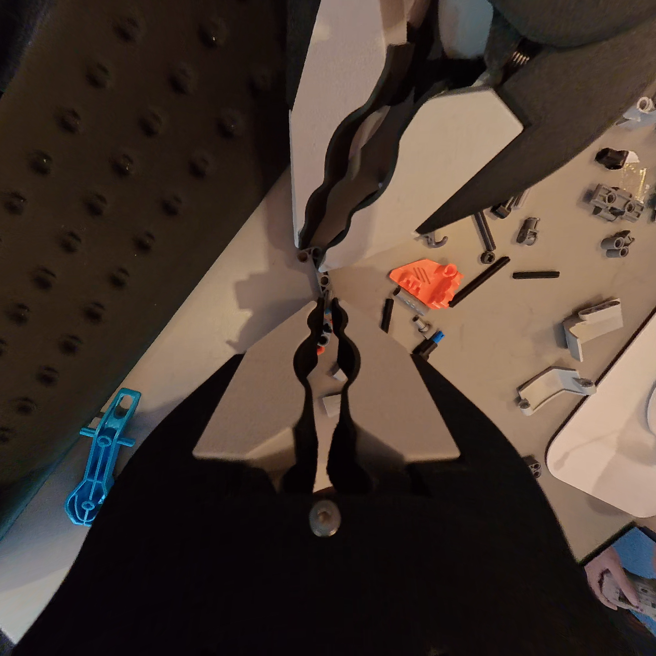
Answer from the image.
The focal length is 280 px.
| the grey connector near (309, 255) camera range | 16.0 centimetres. |
| the dark studded panel near (106, 177) z distance from camera | 12.2 centimetres. |
| the white tray near (603, 443) depth from viewpoint | 22.9 centimetres. |
| the spot at (303, 155)-the orange panel near (426, 284) closer to camera | The spot at (303, 155). |
